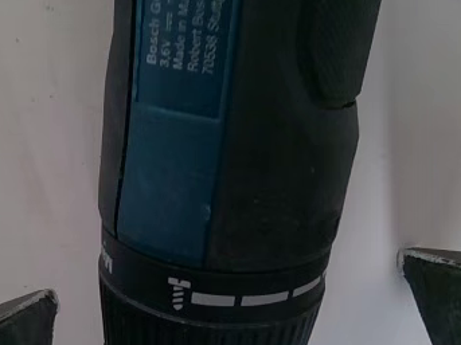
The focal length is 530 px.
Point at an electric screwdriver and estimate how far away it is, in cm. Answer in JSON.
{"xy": [245, 27], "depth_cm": 6.6}
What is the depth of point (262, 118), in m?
0.072
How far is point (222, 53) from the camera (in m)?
0.068
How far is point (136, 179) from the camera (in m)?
0.080
